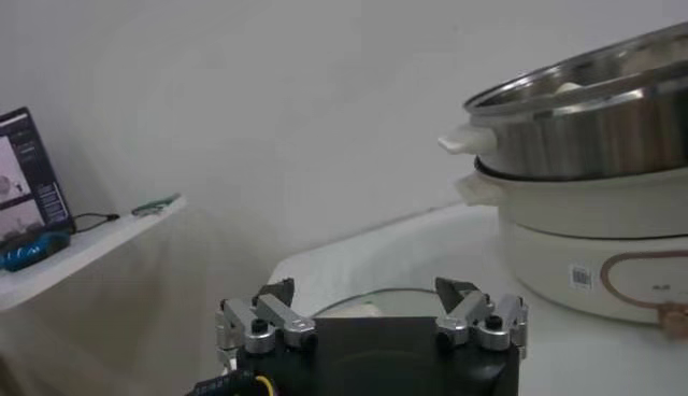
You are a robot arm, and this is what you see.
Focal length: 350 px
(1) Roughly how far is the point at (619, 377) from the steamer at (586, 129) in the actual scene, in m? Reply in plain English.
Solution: The distance from the point at (619, 377) to the steamer at (586, 129) is 0.196 m.
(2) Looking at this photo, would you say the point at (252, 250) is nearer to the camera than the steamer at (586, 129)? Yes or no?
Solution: no
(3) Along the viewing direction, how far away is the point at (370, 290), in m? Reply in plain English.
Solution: The camera sees the point at (370, 290) at a depth of 0.527 m.
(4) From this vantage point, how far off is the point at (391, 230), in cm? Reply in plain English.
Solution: Looking through the camera, the point at (391, 230) is about 70.9 cm away.
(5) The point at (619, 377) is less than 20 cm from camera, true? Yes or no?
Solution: no
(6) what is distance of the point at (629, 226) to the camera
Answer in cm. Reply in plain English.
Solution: In this image, the depth of the point at (629, 226) is roughly 27.8 cm.
